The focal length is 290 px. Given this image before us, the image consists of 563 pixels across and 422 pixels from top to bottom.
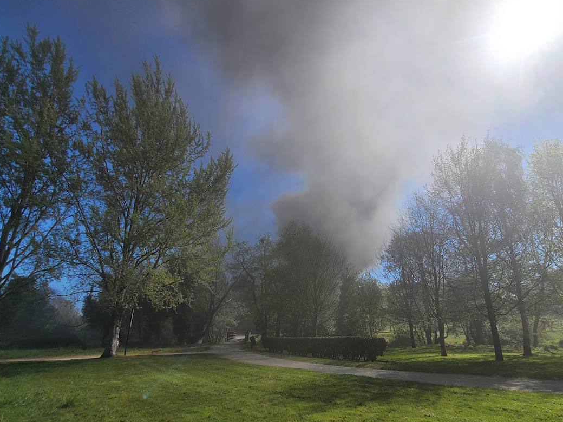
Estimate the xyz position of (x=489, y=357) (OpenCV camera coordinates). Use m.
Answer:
(13.27, 9.35, 16.62)

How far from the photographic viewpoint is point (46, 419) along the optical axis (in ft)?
19.9

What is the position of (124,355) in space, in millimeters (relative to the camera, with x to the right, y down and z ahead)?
(-10926, 10366, 21208)

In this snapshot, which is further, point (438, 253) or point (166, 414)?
point (438, 253)

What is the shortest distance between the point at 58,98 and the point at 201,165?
9.12 metres

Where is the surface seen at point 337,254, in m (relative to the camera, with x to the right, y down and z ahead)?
(6.76, 5.30, 33.68)

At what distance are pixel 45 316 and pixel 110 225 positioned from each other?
38221 mm

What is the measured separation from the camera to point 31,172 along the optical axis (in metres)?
17.7

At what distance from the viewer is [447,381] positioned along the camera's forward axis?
381 inches

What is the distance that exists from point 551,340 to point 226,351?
32376 mm

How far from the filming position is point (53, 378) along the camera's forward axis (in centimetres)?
1136

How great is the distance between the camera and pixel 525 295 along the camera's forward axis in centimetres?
1543

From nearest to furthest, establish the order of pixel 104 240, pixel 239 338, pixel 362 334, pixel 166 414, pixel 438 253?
pixel 166 414
pixel 104 240
pixel 438 253
pixel 362 334
pixel 239 338

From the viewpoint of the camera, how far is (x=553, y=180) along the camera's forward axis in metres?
16.7

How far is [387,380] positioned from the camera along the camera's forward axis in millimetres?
10188

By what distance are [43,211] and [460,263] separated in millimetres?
25385

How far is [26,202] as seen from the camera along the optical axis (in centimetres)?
1783

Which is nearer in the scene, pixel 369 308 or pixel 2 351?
pixel 2 351

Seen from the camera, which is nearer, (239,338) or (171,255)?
(171,255)

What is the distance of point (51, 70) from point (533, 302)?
32056 millimetres

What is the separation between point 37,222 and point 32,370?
8.72m

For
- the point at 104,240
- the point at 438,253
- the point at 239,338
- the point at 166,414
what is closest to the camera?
the point at 166,414

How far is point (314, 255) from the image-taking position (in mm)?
31598
